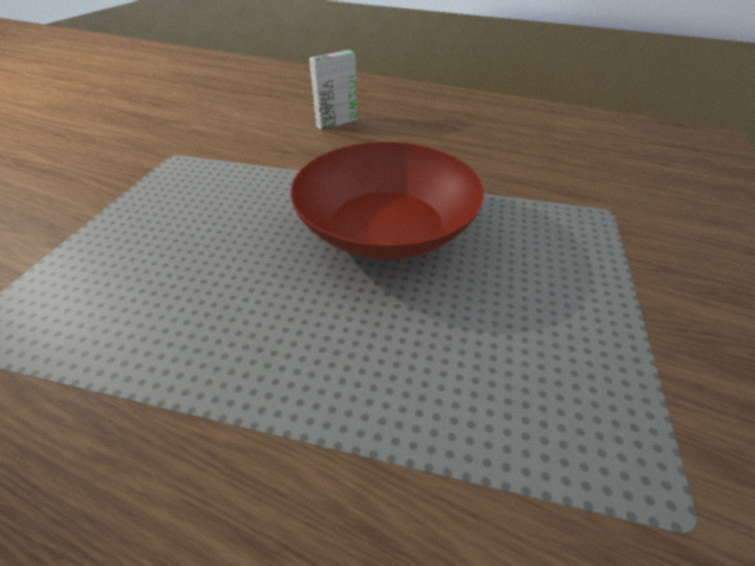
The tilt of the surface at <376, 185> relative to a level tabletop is 39 deg.
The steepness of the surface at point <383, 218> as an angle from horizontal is 0 deg.
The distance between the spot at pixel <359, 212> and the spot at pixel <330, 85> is 165mm.
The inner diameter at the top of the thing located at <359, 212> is 124mm.
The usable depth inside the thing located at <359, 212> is 30mm.
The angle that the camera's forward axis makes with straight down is 46 deg.
